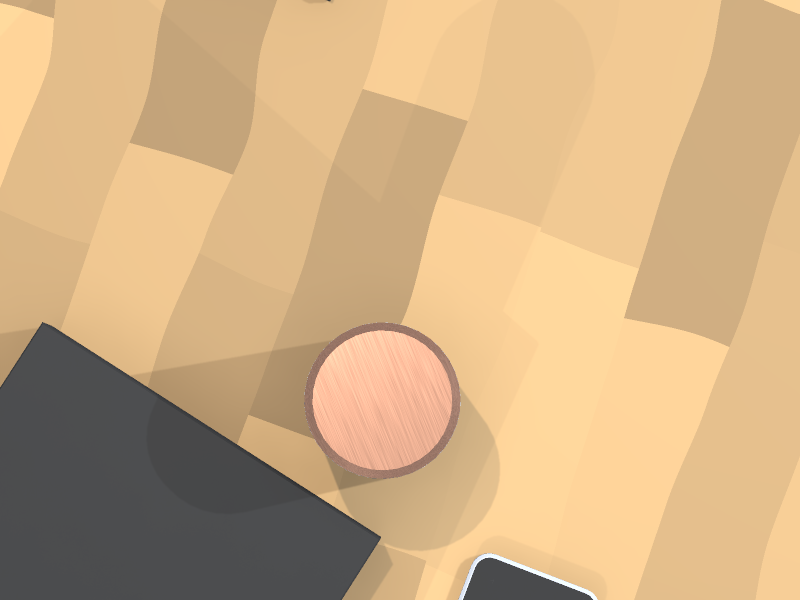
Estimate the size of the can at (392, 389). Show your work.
True size ≈ 7.4 cm
Opposite edges: (327, 455), (437, 345)
Apparent size = √((437 − 327)² + (455 − 345)²) = 156 px
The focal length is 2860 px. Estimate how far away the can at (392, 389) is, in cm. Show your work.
Distance = focal length × true size ÷ apparent size = 2860 × 7.4 ÷ 156 = 135.7 cm
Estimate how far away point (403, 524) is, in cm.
145.5
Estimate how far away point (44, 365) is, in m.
1.420
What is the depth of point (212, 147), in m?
1.466
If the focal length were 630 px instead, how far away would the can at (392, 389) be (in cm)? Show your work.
Distance = focal length × true size ÷ apparent size = 630 × 7.4 ÷ 156 = 29.9 cm
